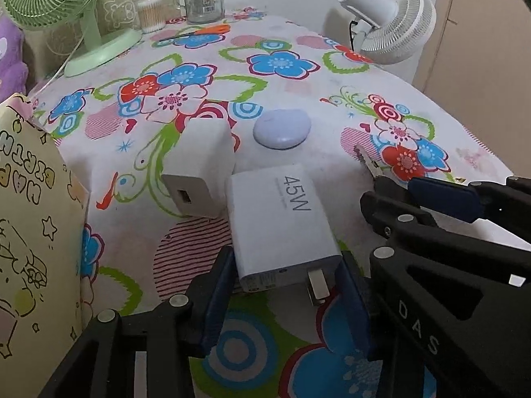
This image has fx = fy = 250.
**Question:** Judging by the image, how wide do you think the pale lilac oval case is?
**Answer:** 43 millimetres wide.

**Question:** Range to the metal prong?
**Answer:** It's roughly 95 millimetres from the lens.

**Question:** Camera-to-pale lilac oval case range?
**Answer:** Roughly 179 millimetres from the viewpoint.

